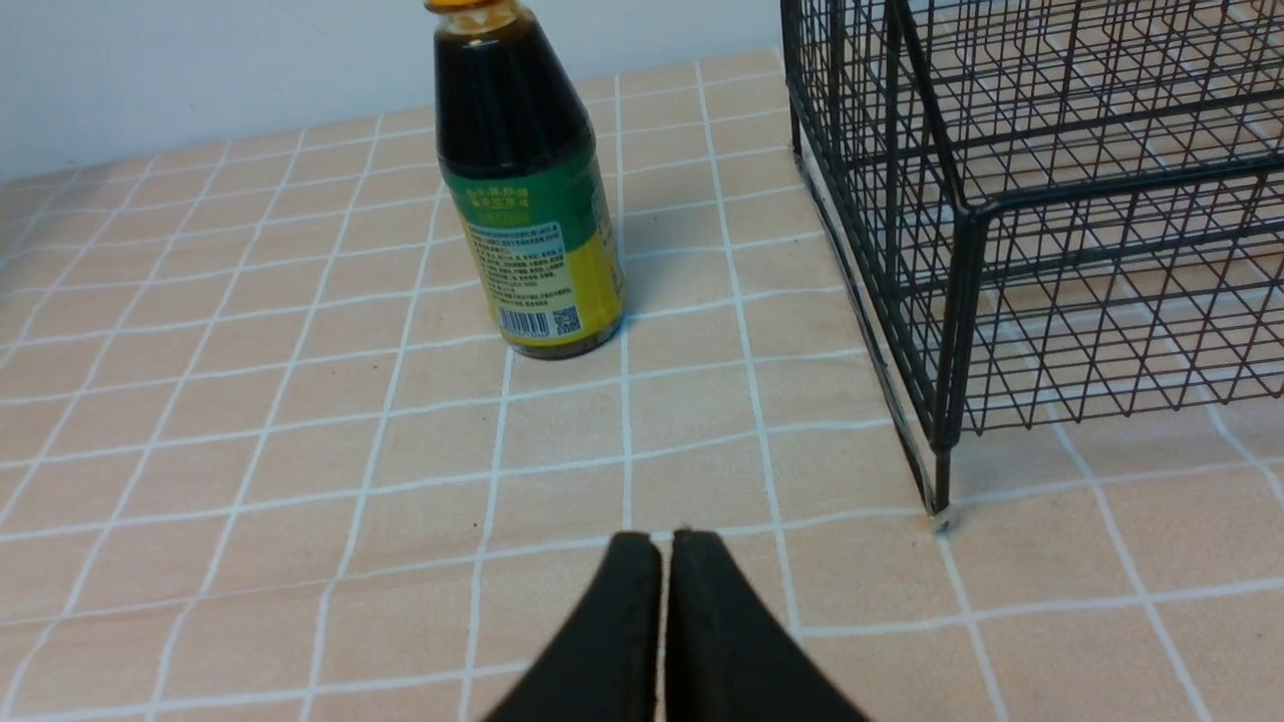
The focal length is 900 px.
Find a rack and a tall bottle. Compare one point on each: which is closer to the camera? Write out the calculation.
Rack: at (1040, 136), depth: about 43.3 cm
Tall bottle: at (515, 128), depth: about 29.3 cm
Depths: 29.3 < 43.3
Answer: tall bottle
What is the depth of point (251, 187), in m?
0.511
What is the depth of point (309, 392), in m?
0.372
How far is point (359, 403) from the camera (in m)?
0.362
